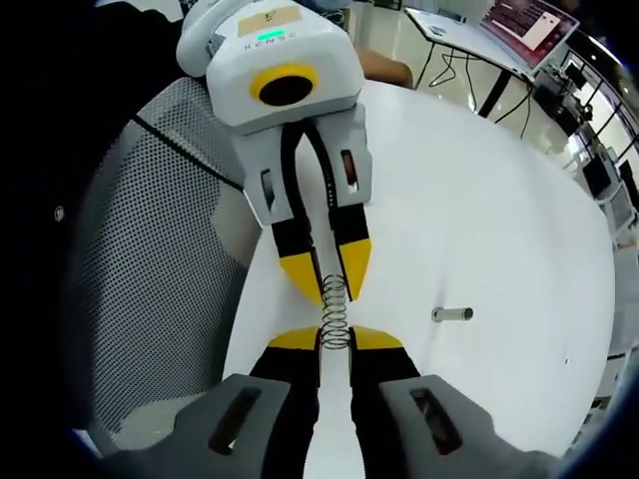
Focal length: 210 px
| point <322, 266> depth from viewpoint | 21.8 cm |
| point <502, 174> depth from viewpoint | 26.2 cm |
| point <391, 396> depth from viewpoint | 4.7 cm |
